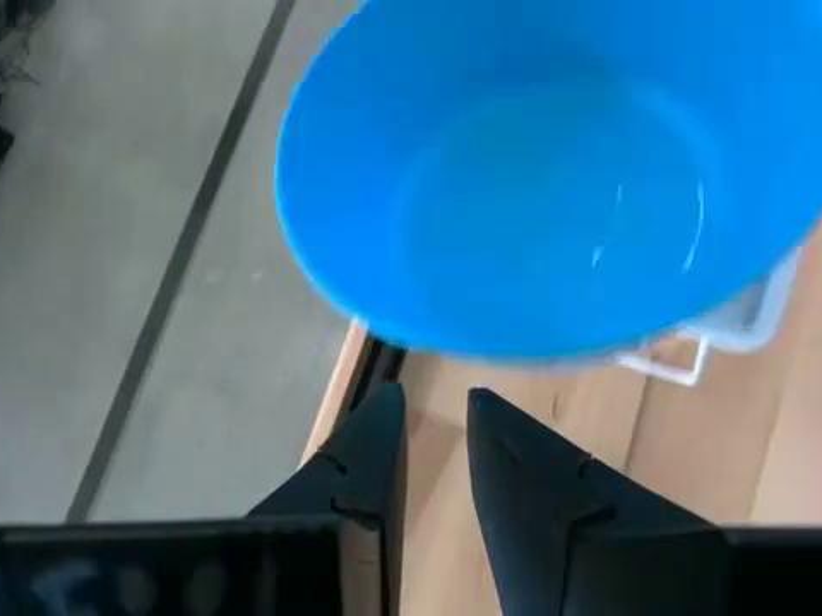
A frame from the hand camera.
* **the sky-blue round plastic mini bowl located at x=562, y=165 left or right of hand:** right
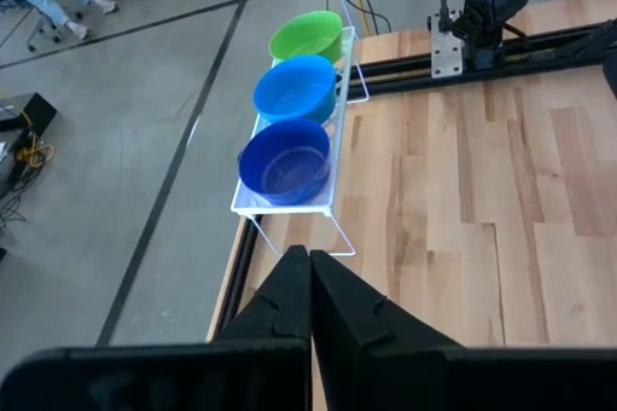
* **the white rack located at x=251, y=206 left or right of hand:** left
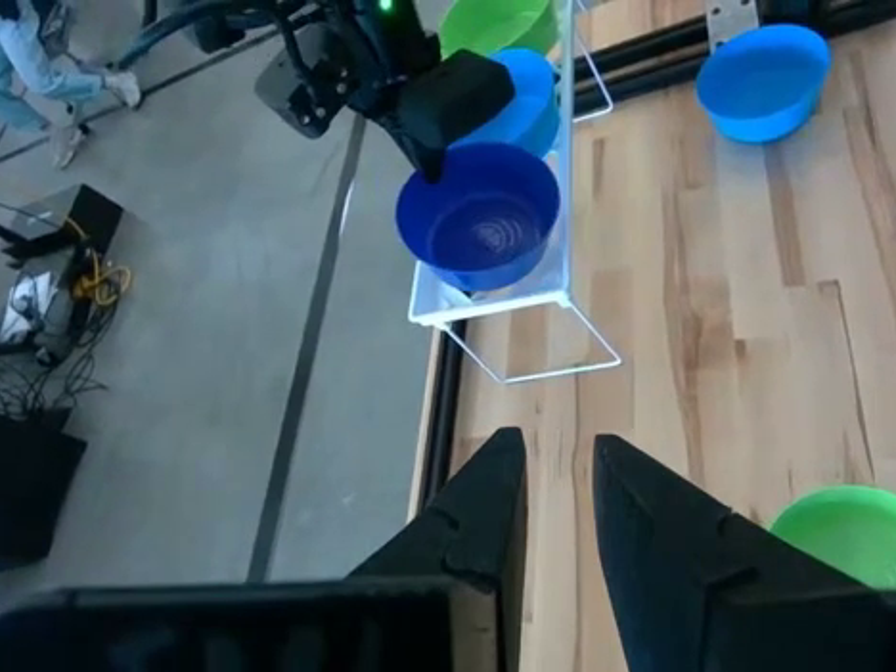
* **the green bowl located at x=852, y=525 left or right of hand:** right
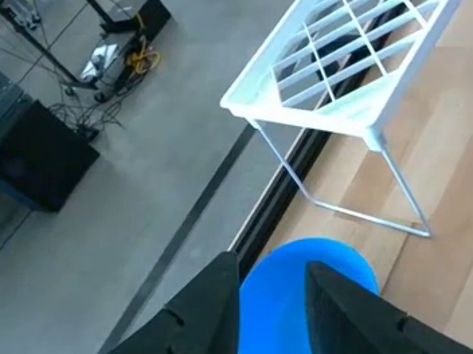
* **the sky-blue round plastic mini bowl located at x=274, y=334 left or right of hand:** right
